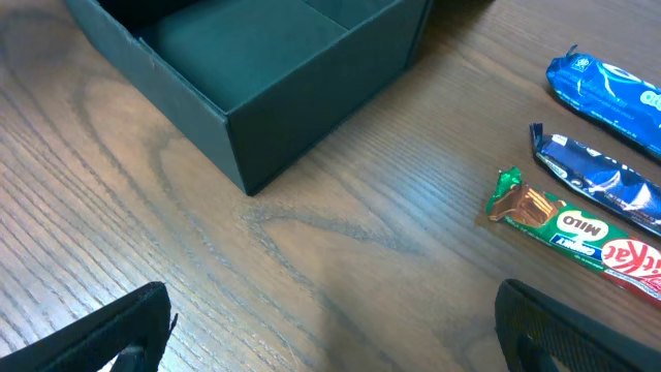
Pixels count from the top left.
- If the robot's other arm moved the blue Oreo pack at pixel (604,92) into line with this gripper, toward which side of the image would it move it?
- Left
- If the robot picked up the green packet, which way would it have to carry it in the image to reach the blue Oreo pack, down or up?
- Up
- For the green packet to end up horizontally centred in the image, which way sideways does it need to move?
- Left
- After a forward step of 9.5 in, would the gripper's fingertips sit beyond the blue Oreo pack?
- Yes
